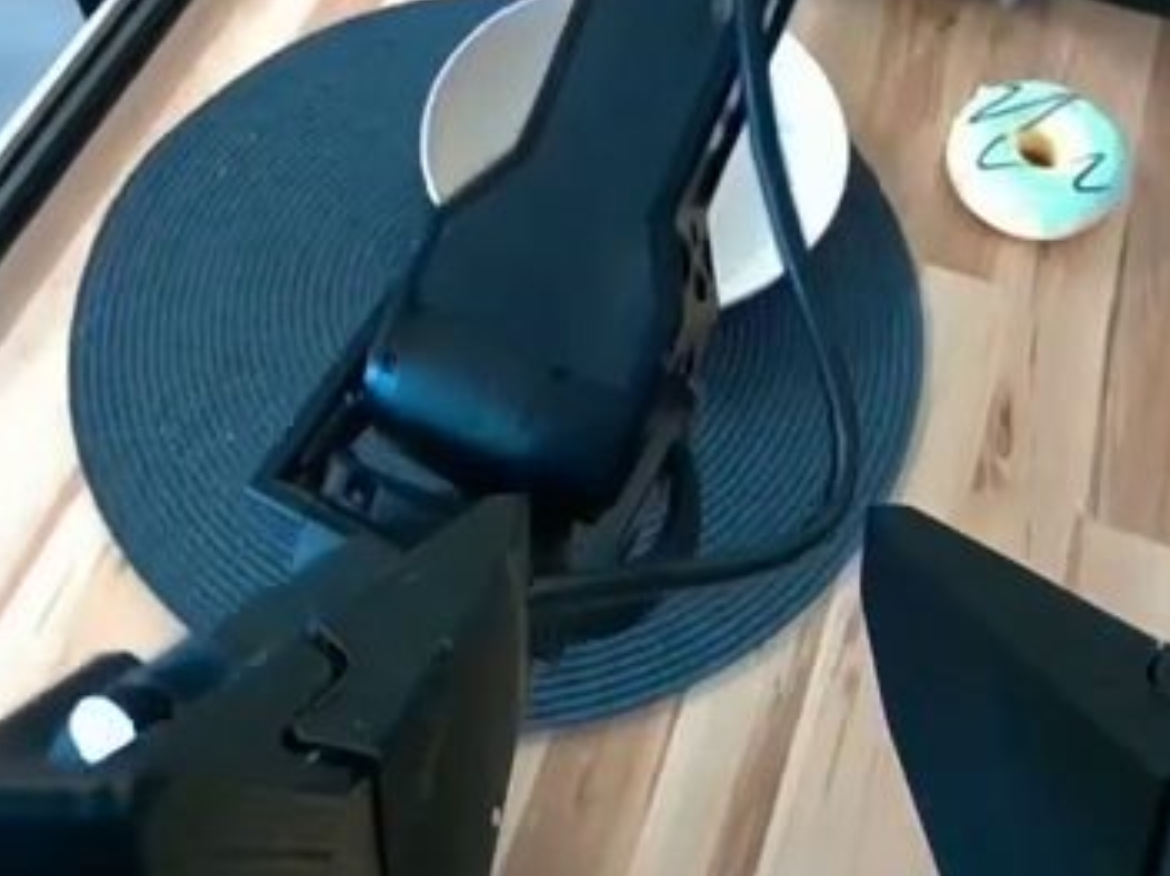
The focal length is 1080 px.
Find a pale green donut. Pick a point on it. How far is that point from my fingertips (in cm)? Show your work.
Where the fingertips would meet: pixel (722, 557), depth ≈ 11.0 cm
Pale green donut: pixel (1038, 161), depth ≈ 51.7 cm
Forward = object depth - fingertip depth = 51.7 - 11.0 = 40.7 cm
Right of the fingertips ≈ 19.0 cm
Down from the fingertips ≈ -11.9 cm
Straight-line distance = √(forward² + right² + down²) = √(40.7² + 19.0² + (-11.9)²) = 46.5 cm
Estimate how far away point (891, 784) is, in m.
0.413
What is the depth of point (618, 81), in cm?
23.4
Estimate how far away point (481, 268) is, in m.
0.240
